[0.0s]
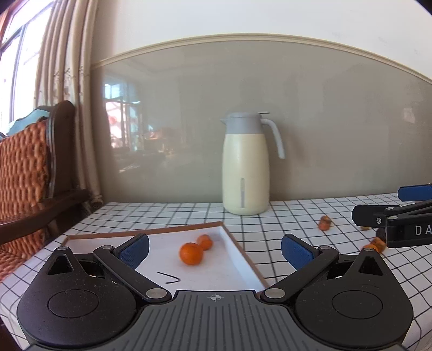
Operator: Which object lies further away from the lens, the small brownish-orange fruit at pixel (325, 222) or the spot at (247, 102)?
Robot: the spot at (247, 102)
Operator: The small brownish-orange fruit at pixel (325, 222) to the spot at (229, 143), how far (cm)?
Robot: 30.6cm
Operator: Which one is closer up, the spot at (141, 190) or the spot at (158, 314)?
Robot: the spot at (158, 314)
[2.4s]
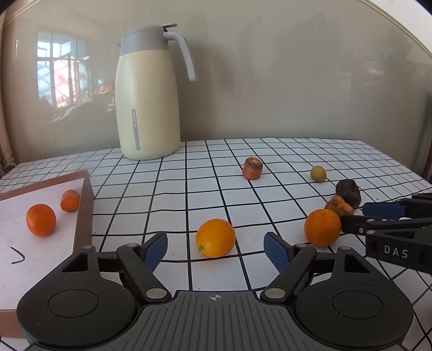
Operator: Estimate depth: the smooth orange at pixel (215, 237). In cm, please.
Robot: 16.3cm
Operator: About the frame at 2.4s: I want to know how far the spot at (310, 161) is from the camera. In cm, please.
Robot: 37.8cm
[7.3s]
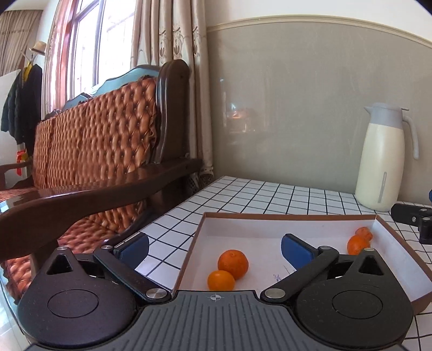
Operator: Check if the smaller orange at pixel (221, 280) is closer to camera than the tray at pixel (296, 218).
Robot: yes
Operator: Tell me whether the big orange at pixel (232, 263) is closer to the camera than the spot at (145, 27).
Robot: yes
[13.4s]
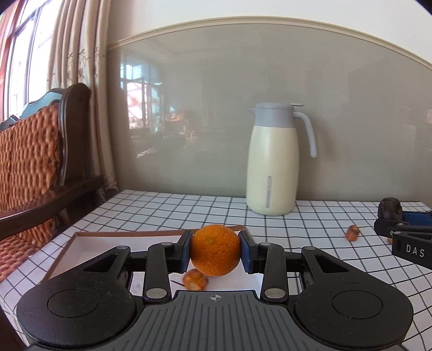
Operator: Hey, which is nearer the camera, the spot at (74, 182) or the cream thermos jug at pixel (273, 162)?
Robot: the cream thermos jug at pixel (273, 162)
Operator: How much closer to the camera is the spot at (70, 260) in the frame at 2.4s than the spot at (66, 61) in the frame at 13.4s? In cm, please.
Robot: 43.5cm
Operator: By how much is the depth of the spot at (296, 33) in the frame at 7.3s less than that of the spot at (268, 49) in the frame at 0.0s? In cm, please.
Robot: 7.8cm
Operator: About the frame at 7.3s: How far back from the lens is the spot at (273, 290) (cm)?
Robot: 6.3cm
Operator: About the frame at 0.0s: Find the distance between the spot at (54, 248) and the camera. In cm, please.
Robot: 34.8cm
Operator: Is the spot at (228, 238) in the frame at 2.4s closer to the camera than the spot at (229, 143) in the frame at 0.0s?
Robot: yes
